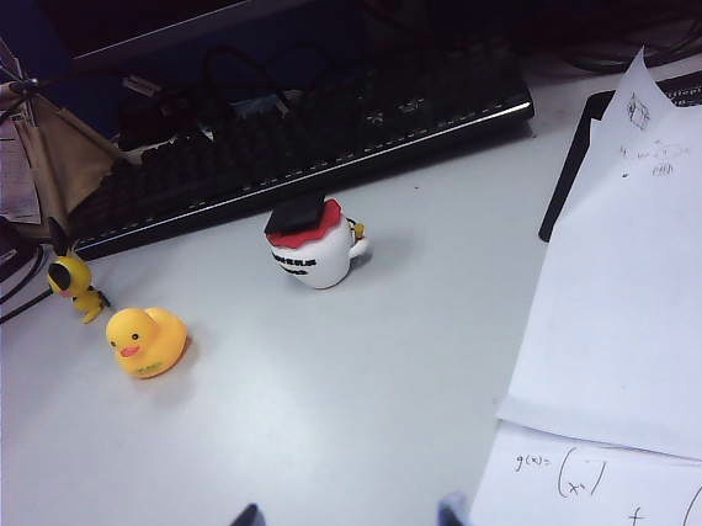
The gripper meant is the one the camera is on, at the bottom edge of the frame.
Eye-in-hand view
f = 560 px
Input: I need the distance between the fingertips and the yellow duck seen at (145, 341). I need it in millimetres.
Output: 288 millimeters.
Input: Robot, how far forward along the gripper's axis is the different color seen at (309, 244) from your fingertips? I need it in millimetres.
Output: 247 millimeters.
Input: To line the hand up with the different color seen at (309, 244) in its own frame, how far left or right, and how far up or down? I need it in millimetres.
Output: 53 millimeters left, 73 millimeters down.
